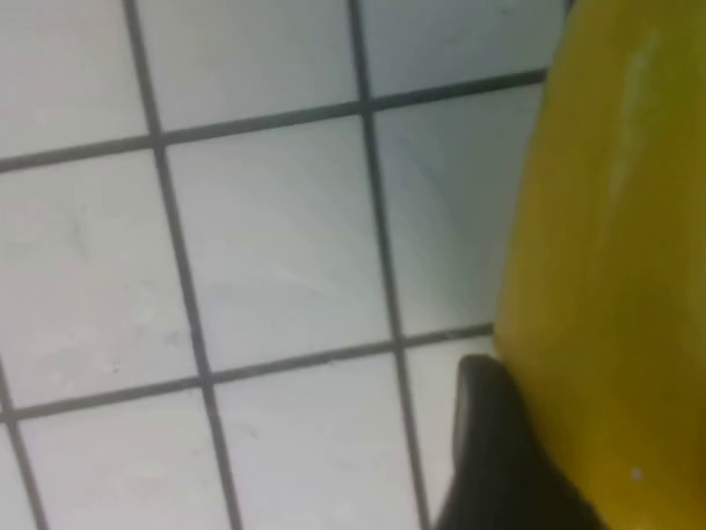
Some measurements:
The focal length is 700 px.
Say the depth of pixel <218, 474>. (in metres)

Approximately 0.176 m

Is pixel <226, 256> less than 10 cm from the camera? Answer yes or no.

No

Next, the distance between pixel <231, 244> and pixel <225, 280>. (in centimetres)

Approximately 1.0 cm

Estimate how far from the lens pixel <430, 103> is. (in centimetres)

Approximately 16.6 cm

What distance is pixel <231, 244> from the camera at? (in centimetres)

Approximately 16.4 cm

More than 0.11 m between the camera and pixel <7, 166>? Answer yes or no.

Yes

